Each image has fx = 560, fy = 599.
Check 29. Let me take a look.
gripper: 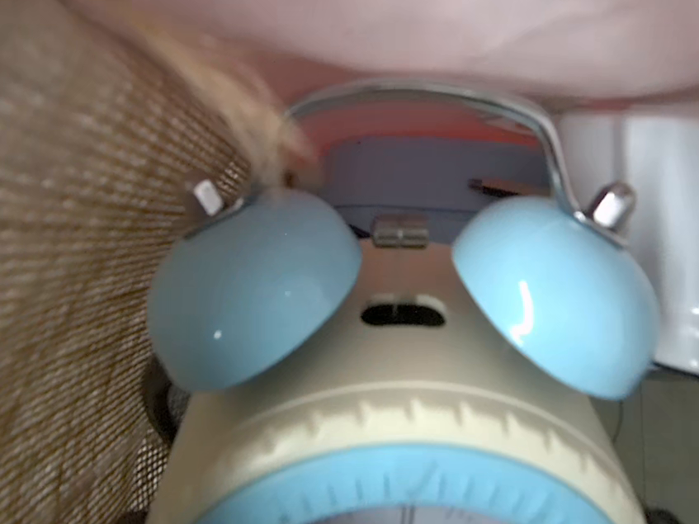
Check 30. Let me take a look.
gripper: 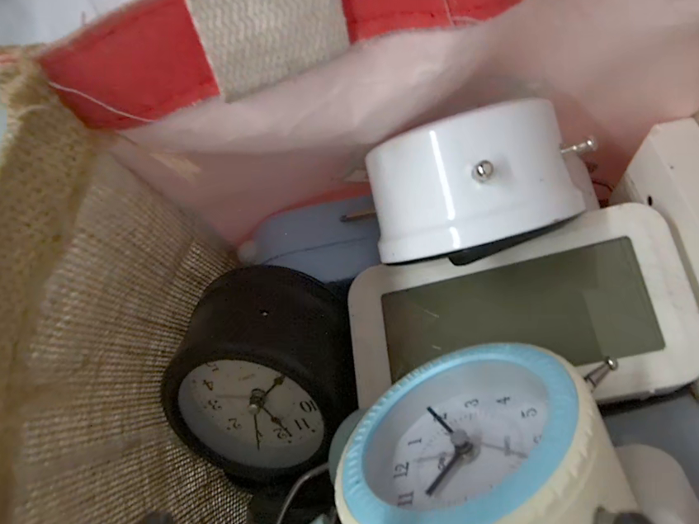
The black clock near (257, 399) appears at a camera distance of 24.6cm.
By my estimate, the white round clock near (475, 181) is 18.9cm from the camera.
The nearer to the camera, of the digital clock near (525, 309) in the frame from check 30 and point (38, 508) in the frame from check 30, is point (38, 508) in the frame from check 30.
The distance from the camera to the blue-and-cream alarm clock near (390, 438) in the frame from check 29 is 7.6cm.
